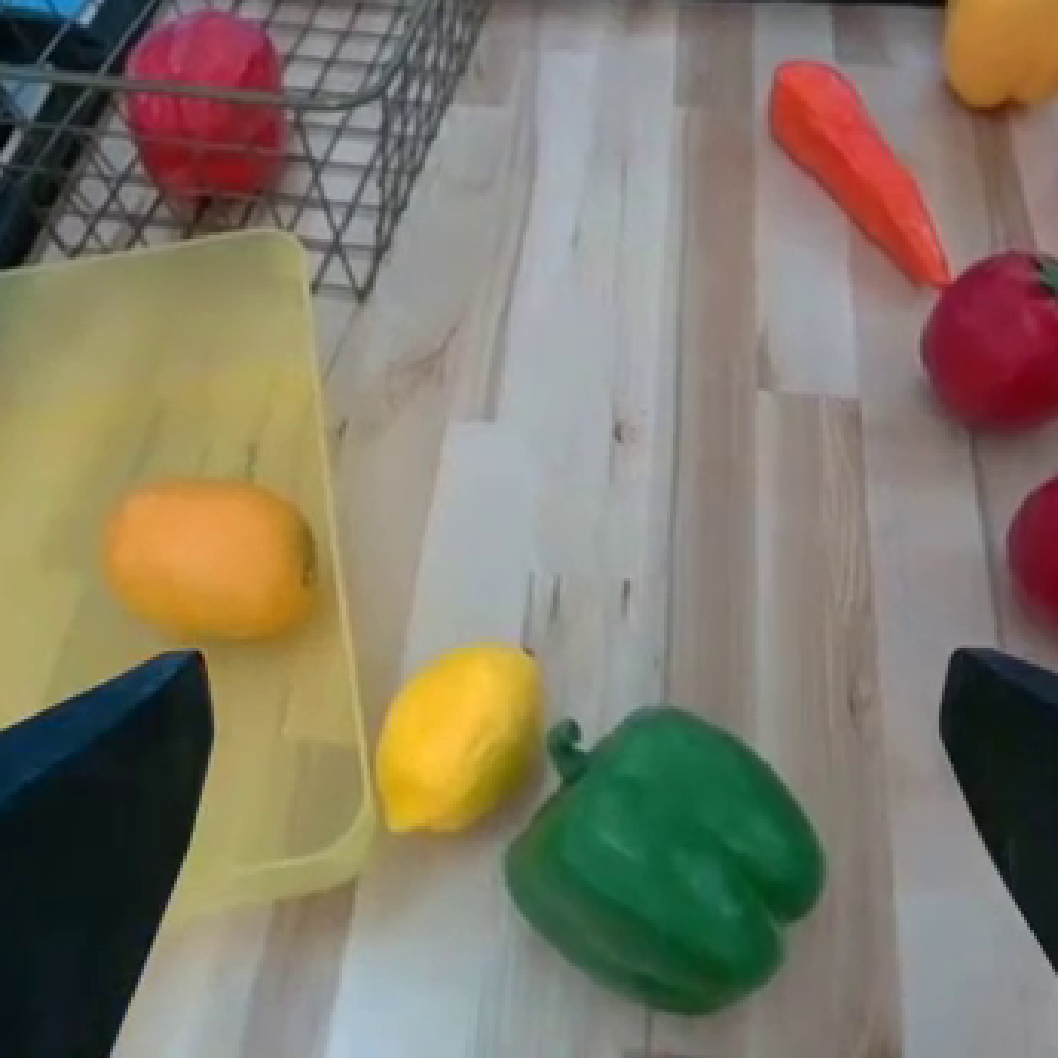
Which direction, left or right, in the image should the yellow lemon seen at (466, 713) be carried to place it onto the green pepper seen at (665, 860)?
right
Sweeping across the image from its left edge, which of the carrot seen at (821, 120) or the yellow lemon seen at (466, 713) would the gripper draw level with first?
the yellow lemon
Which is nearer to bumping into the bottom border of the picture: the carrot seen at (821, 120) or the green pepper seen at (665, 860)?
the green pepper
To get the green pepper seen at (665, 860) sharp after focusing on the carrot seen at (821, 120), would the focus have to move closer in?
yes
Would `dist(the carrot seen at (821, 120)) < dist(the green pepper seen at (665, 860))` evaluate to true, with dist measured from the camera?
no
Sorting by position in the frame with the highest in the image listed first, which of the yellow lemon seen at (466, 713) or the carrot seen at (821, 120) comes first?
the carrot
